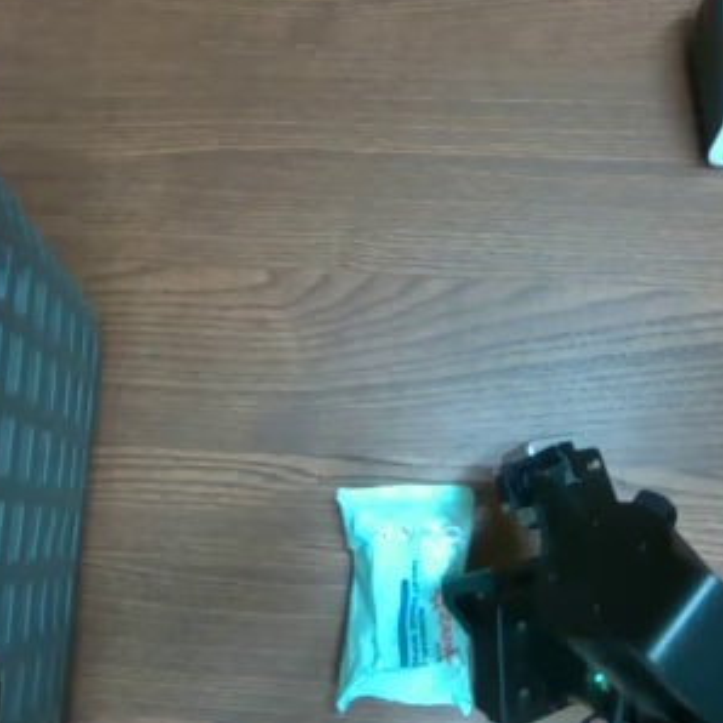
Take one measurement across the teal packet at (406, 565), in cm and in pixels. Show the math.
True span ≈ 12.5 cm
Endpoints: (406, 486), (406, 702)
Span in pixels = 702 - 486 = 216 px
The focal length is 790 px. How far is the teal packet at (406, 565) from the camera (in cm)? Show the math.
Distance from the camera = focal length × true span / span in pixels = 790 × 12.5 / 216 = 45.7 cm
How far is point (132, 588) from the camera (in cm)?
48.2
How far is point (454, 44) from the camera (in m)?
0.562
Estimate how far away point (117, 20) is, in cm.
56.3
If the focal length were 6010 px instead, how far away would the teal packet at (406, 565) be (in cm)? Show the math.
Distance from the camera = focal length × true span / span in pixels = 6010 × 12.5 / 216 = 347.8 cm
